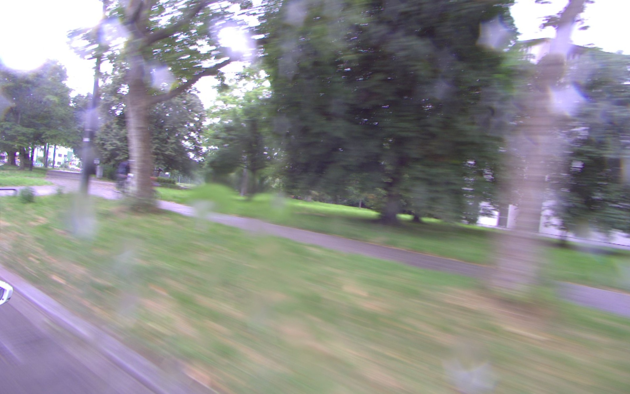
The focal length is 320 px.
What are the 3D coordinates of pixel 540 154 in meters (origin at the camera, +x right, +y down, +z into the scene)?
(2.74, -0.60, 3.95)

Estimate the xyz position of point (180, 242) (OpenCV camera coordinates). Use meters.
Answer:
(-2.73, 0.71, 6.48)

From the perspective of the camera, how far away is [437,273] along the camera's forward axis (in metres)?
5.90

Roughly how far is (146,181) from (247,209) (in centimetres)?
596

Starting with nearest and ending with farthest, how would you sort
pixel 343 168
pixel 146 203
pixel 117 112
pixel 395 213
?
pixel 146 203, pixel 343 168, pixel 395 213, pixel 117 112

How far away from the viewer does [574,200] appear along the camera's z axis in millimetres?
14993

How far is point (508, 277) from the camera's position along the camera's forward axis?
404 centimetres

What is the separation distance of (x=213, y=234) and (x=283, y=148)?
7680 millimetres

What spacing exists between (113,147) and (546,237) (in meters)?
34.5

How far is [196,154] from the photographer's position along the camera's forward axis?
38.9 m

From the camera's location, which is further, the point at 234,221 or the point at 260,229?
the point at 234,221

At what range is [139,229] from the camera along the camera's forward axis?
7631 mm

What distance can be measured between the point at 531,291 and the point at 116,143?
113ft

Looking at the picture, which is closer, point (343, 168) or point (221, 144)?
point (343, 168)

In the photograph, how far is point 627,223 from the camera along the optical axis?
47.4 ft

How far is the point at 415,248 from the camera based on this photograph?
917 centimetres

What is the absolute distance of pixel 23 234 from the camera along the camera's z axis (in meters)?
6.28

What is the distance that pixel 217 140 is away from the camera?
21185 mm

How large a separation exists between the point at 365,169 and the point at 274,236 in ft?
22.2

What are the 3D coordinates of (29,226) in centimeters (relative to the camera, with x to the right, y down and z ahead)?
(-616, 42, 694)

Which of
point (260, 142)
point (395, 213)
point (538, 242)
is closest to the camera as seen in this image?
point (538, 242)

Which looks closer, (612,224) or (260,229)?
(260,229)

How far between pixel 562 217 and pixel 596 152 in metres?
3.08
